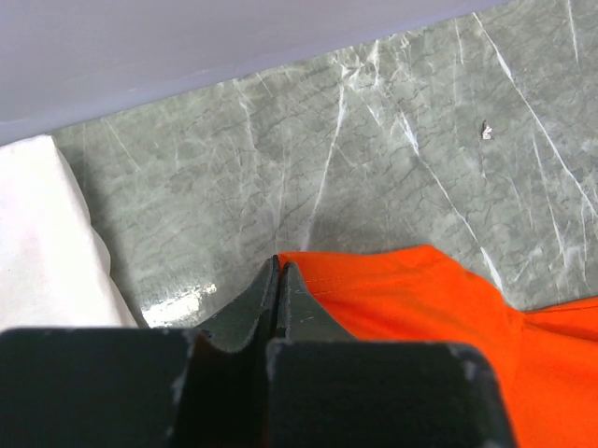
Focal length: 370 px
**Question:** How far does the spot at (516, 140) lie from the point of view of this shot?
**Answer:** 27.0 cm

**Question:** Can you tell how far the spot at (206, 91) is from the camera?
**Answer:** 23.6 cm

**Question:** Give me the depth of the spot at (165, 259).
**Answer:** 22.0 cm

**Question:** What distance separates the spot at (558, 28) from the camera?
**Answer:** 28.9 cm

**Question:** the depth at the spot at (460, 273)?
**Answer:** 23.9 cm

